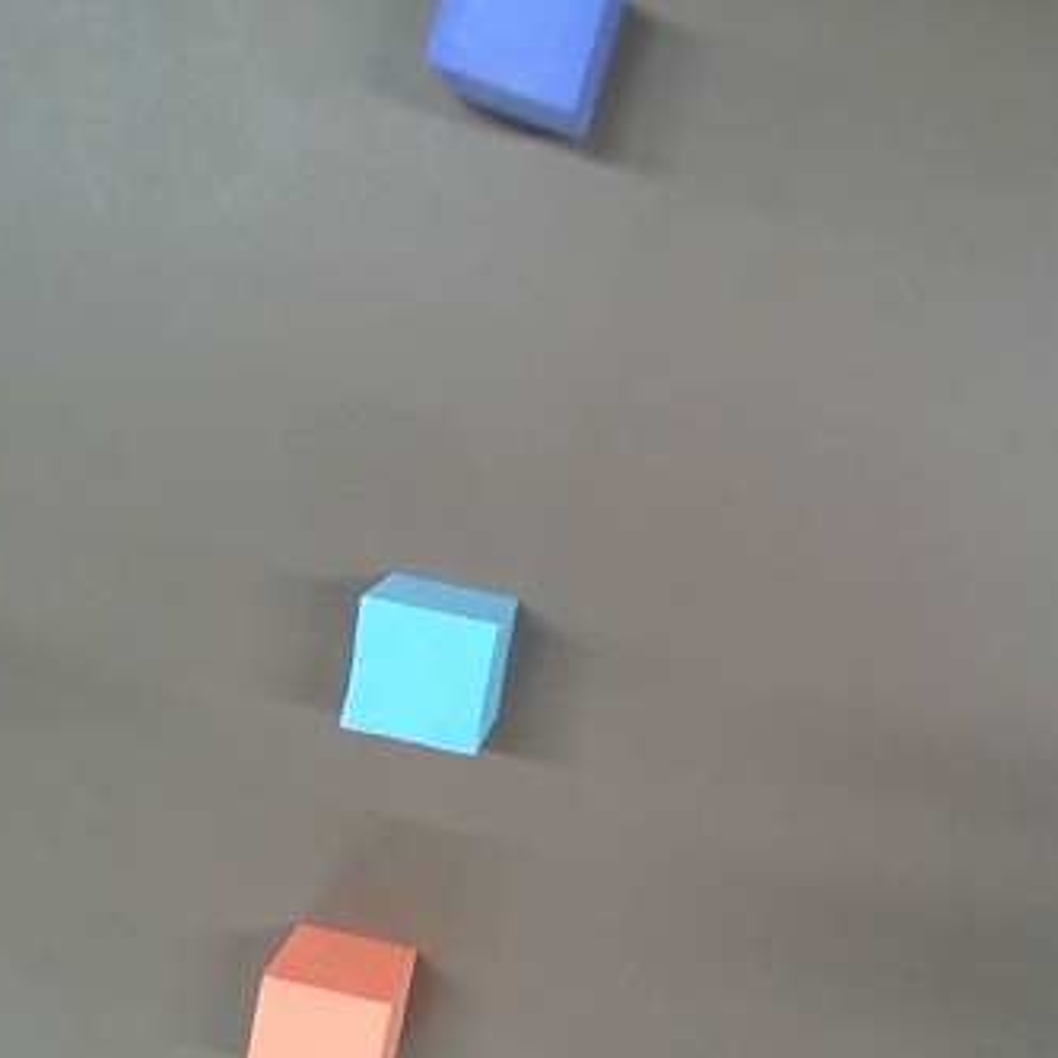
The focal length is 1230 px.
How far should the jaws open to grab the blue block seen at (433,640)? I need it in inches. Approx. 2.5 inches
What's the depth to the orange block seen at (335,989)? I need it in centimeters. Approx. 56.7 centimeters
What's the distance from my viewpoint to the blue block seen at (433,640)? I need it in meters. Approx. 0.517 meters
